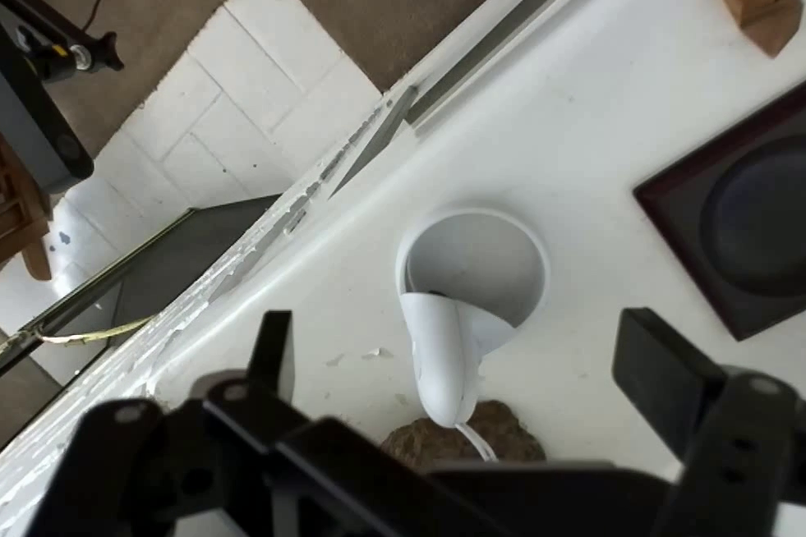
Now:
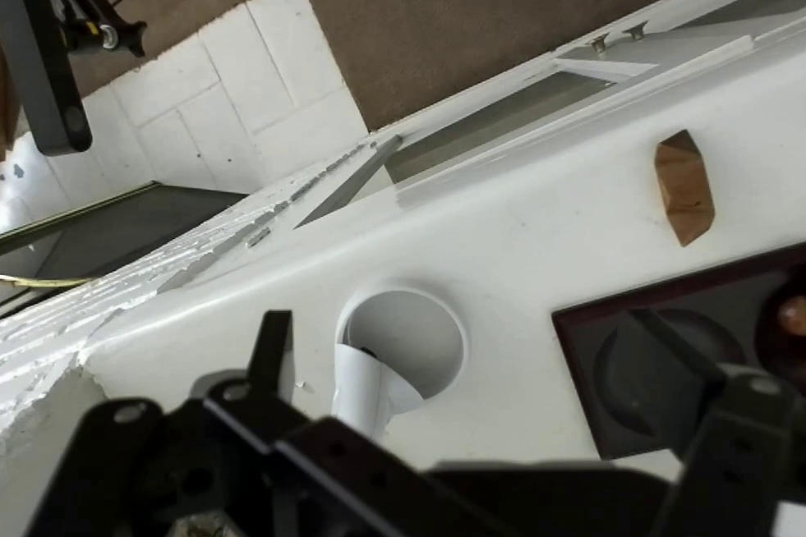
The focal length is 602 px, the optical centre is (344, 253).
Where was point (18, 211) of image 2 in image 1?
[76, 275]
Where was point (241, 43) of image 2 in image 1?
[231, 46]
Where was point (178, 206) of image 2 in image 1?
[219, 225]
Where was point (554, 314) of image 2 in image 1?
[636, 190]
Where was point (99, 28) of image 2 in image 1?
[68, 49]
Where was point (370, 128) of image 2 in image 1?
[383, 89]
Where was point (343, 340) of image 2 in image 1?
[406, 289]
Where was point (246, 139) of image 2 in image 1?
[264, 139]
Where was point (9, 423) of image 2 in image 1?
hidden
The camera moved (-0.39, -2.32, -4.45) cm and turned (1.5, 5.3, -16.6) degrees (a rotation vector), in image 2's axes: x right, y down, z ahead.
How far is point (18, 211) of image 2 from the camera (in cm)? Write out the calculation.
In image 1: (76, 275)
Lens distortion: small
Without the rotation = (76, 275) rotated by (-1.5, -5.3, 16.6) degrees = (10, 203)
Disparity in x = 10 - 18 = -8 px, too small to triangulate
Depth ≈ 200.2 cm
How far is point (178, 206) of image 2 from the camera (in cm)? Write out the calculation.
In image 1: (219, 225)
Lens distortion: small
Without the rotation = (219, 225) rotated by (-1.5, -5.3, 16.6) degrees = (172, 197)
Disparity in y = 197 - 206 = -9 px, too small to triangulate
Depth ≈ 168.3 cm
